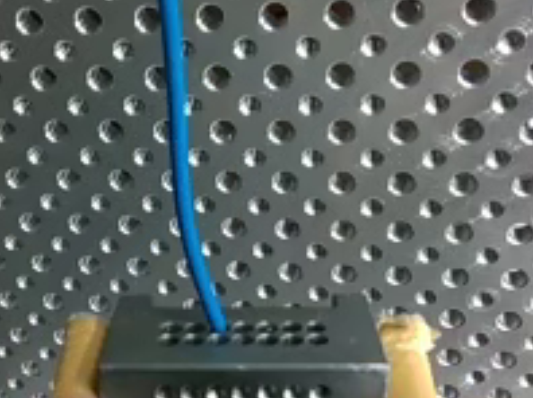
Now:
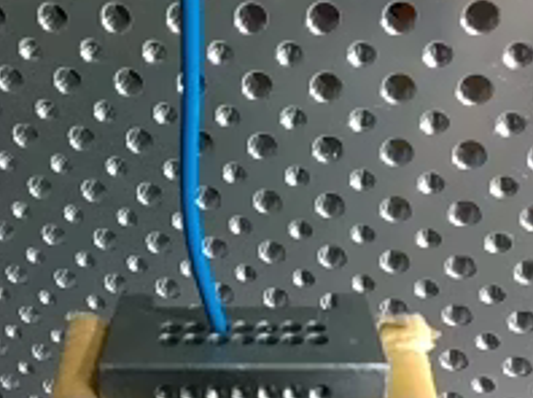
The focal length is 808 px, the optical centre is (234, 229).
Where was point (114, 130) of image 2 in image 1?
[34, 123]
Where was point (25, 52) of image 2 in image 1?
out of view
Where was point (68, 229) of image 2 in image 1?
out of view
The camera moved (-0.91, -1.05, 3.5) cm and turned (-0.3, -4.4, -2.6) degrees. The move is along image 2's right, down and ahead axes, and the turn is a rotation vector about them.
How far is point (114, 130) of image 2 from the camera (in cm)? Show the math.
Same point in image 1: (34, 123)
Lens distortion: small
With the camera's turn undone = (34, 123) rotated by (0.3, 4.4, 2.6) degrees = (104, 113)
Parallax in y = 113 - 130 = -17 px
Pixels from centre = 113 - 229 = -116 px
Depth = (focal length × move down - pixels from centre × move ahead) / parallax = (808 × (-1.05) - (-116) × 3.5) / (-17) = (-848.4 - (-406)) / (-17) = -442.4 / (-17) = 26.0 cm
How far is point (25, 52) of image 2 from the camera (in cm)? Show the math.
Same point in image 1: out of view, so can't triangulate
Estimated depth ≈ 24.8 cm
